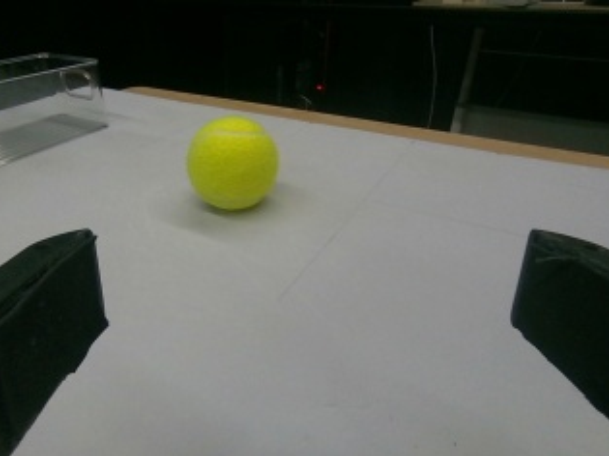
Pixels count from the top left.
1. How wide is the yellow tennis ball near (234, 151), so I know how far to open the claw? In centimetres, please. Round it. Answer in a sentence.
To grasp the yellow tennis ball near (234, 151), the gripper must open about 6 cm.
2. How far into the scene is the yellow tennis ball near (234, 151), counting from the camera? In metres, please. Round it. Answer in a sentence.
Looking through the camera, the yellow tennis ball near (234, 151) is about 0.28 m away.
